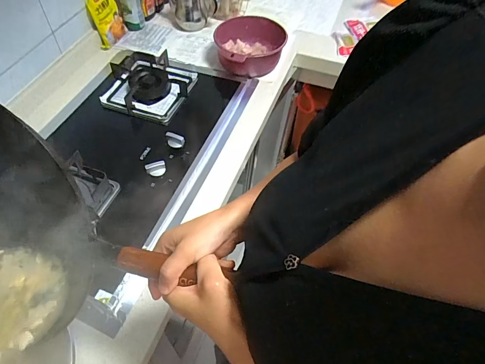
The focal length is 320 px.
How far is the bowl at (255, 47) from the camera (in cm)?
93.9
